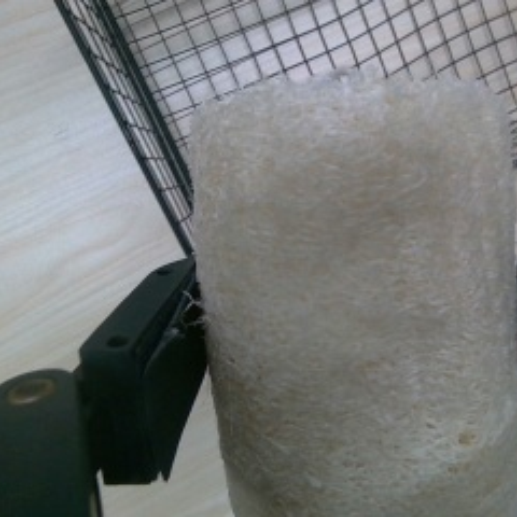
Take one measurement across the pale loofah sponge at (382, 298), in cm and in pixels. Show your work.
Actual span ≈ 5.4 cm
Edge pixels: (206, 316), (515, 286)
Span in pixels = sqrt((515 - 206)^2 + (316 - 286)^2) = 310 px
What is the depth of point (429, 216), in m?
0.07
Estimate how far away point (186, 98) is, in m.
0.24
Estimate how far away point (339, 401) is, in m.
0.07
